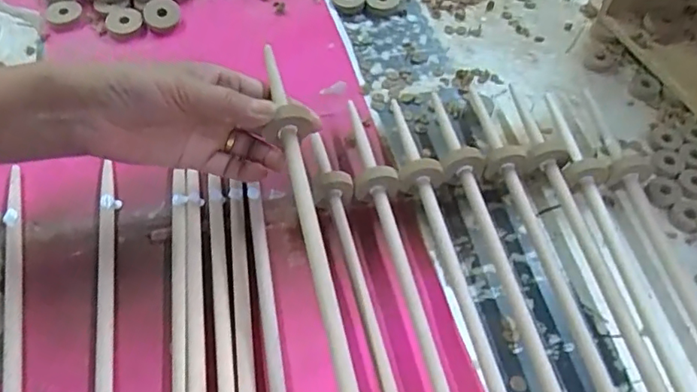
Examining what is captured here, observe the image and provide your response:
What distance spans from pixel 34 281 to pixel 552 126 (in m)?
0.42

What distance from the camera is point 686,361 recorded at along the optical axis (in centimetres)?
37.2

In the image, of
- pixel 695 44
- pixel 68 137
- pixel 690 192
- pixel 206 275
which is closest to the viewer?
pixel 68 137

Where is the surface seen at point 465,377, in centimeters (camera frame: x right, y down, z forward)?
(7.3, 11.4, 36.0)

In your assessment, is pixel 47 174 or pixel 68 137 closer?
pixel 68 137

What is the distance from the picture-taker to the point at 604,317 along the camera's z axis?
387mm

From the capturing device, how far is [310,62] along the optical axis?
1.746 feet

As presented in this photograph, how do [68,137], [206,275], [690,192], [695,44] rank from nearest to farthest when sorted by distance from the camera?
[68,137]
[206,275]
[690,192]
[695,44]

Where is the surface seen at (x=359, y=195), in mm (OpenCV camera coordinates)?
(8, -1, 416)

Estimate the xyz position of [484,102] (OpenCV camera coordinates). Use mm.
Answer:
(114, -79, 476)

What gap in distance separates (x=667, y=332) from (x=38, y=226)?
1.469ft

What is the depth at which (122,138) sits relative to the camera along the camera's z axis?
0.35 meters

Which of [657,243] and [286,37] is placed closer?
[657,243]

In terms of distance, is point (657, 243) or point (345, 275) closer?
point (345, 275)

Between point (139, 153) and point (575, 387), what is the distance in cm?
31.7

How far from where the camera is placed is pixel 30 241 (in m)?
0.41

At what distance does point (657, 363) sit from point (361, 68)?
329 mm

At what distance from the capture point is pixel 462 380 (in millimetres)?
359

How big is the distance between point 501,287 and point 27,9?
51.8cm

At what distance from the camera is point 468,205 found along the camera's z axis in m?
0.43

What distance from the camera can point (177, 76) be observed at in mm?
350

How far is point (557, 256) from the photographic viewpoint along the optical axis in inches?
16.28
